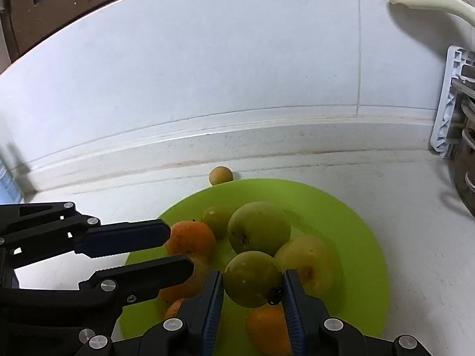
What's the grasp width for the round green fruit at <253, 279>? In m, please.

0.024 meters

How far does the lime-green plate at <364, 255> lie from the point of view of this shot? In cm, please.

18.6 centimeters

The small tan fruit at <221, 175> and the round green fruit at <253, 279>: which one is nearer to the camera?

The round green fruit

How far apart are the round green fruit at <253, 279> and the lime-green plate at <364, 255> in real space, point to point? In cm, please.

11.9 centimeters

